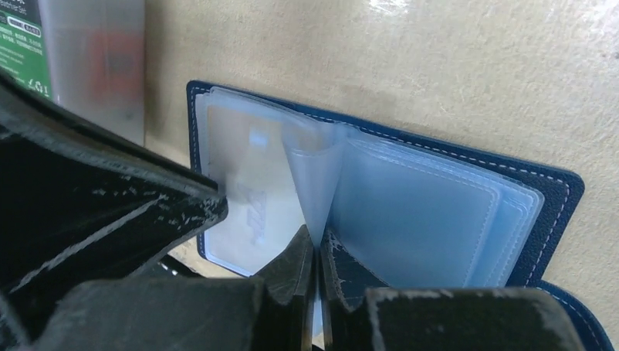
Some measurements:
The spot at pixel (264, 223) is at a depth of 166 mm.
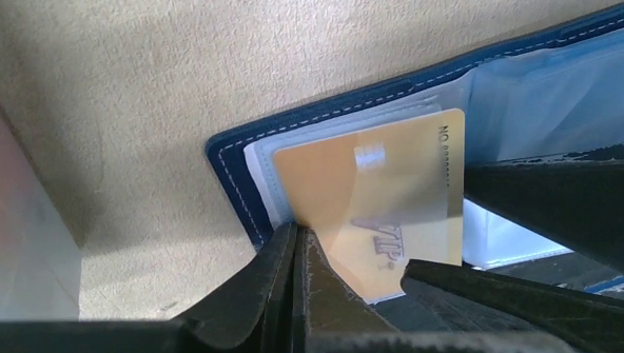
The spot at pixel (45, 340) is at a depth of 33 mm.
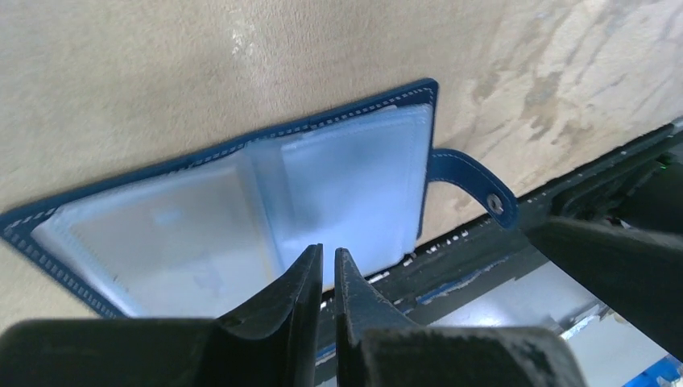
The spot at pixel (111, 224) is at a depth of 118 mm.
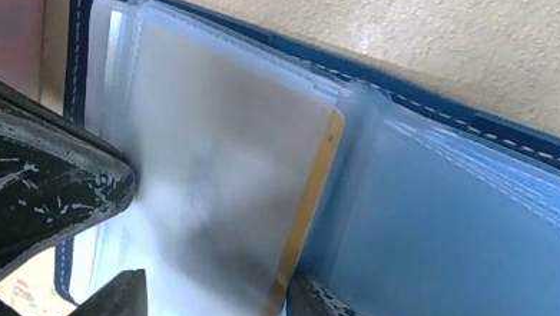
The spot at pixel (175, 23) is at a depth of 140 mm.
